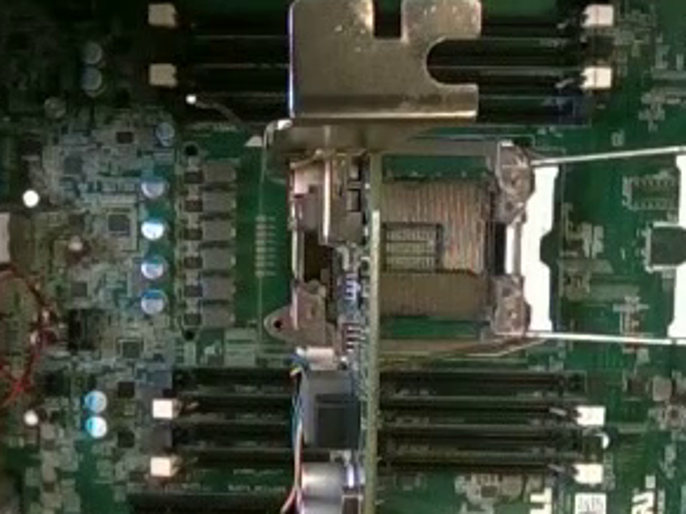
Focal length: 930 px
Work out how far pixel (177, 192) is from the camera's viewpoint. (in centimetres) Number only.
33.5

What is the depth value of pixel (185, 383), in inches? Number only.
12.7

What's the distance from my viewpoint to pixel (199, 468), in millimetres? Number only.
328

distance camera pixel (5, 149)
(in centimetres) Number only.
33.2

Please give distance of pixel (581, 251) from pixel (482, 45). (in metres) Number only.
0.080

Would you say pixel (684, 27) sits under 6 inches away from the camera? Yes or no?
no

